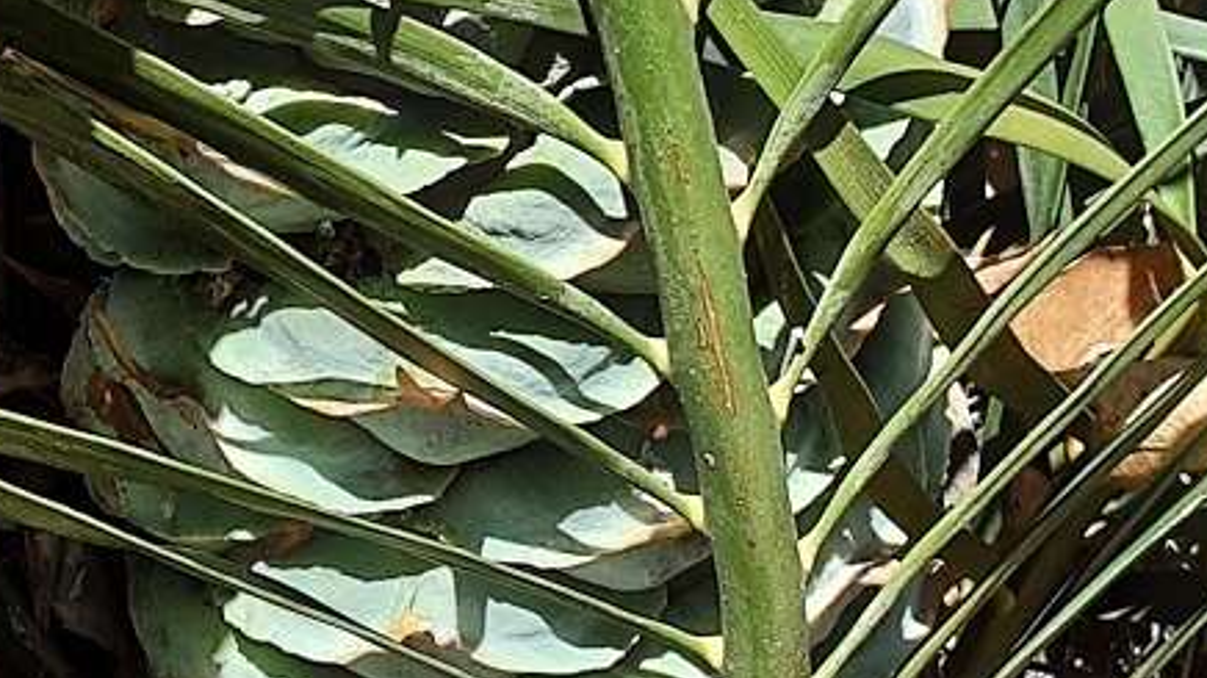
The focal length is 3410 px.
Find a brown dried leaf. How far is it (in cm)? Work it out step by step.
Position in the image: (1089, 303)
Opposite edges: (1011, 325), (1186, 269)
Size in the image = sqrt((1186 - 1011)^2 + (325 - 269)^2) = 184 px
True size: about 2.7 cm
Distance from the camera = focal length * true size / size in the image = 3410 * 2.7 / 184 = 50.0 cm
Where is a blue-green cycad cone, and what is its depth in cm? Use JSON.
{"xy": [322, 391], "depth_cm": 44.4}
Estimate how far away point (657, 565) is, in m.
0.454
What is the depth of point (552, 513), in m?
0.452
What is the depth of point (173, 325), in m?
0.458
